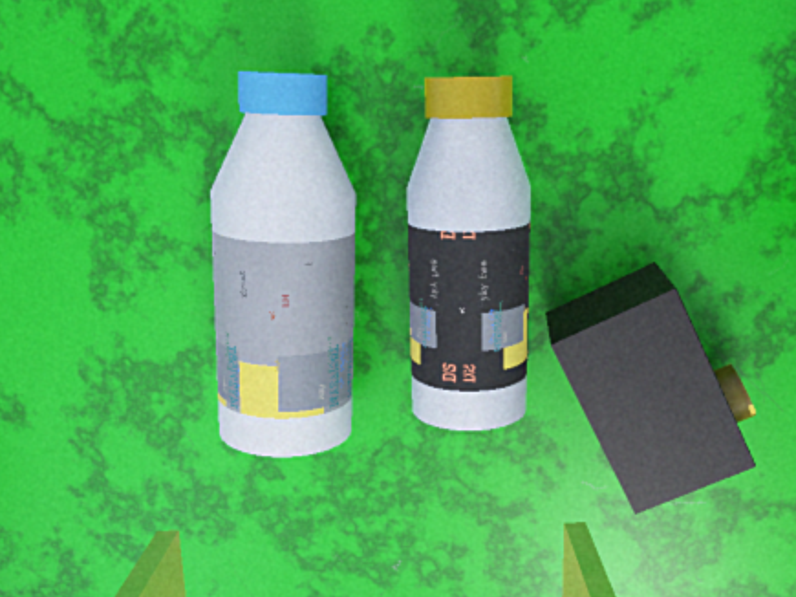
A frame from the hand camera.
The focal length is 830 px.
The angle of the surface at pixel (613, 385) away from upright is 90°.
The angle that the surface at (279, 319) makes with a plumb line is 80°.
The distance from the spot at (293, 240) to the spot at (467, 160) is 0.06 m.
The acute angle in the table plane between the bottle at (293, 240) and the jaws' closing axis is 86°.
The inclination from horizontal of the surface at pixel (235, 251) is 27°.
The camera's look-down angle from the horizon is 74°.
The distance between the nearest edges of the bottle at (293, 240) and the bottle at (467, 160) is 0.02 m.
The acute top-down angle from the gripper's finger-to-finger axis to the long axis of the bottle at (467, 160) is 90°.
